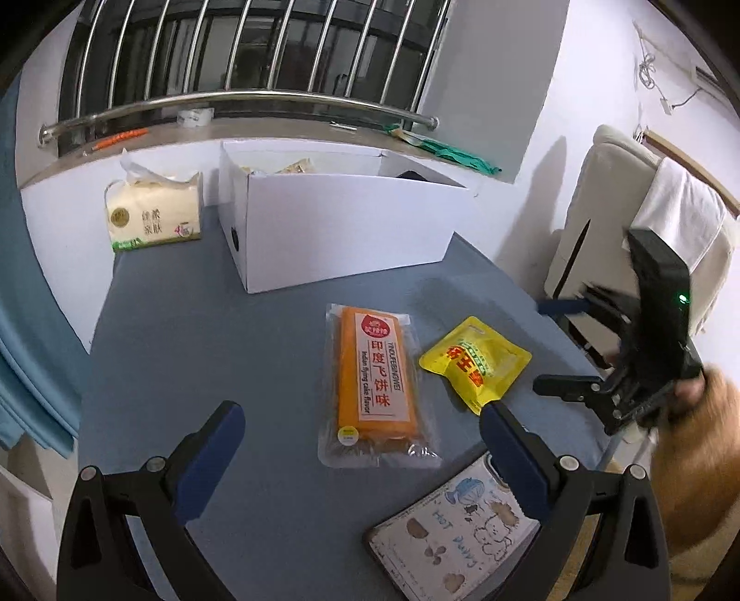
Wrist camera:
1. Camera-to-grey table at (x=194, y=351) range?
~19.8 centimeters
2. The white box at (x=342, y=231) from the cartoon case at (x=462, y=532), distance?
~27.1 centimeters
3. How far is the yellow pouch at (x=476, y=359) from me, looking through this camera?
~23.4 centimeters
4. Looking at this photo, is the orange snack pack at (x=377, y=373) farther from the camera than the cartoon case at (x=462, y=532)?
Yes
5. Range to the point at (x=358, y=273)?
~32.6 centimeters
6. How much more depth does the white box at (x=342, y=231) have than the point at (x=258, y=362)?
~6.2 centimeters
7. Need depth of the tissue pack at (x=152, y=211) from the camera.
~25.5 centimeters
